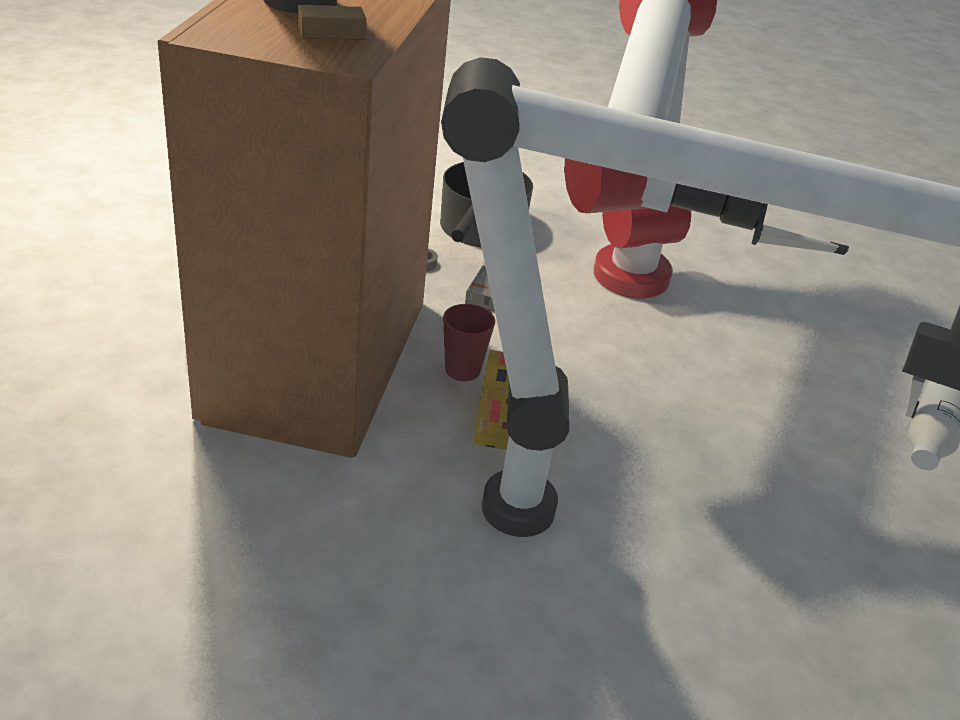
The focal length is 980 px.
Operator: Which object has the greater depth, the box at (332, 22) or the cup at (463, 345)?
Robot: The cup
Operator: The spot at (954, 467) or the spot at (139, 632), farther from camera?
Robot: The spot at (954, 467)
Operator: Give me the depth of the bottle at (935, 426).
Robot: 3.7 feet
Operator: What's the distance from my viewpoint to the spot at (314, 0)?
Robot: 3.7 feet
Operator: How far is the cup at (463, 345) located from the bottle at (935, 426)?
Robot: 2.1 feet
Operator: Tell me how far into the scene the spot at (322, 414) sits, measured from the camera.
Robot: 4.3 feet
